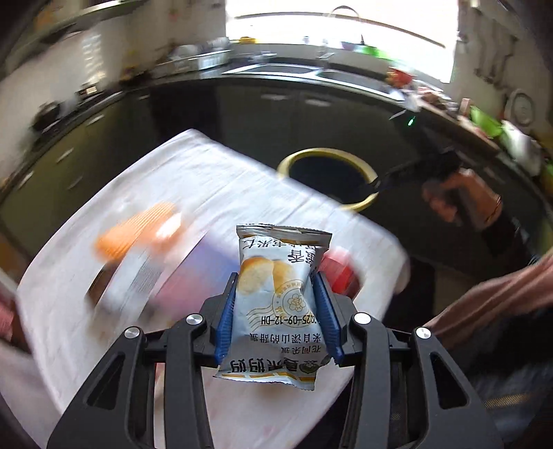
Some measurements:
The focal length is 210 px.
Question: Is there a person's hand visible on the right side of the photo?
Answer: Yes, there is.

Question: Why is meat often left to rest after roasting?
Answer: Resting helps the meat keep more of its juices when it is cut.

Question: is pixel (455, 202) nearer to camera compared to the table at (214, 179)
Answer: yes

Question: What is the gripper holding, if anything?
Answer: It is holding a printed white packet between its two fingers.

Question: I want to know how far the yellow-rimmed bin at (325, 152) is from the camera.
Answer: around 54.3 centimeters

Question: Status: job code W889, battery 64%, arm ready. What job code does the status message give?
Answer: W889

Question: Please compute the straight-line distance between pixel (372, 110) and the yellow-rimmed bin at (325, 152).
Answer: around 31.4 centimeters

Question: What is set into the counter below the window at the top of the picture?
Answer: A metal sink

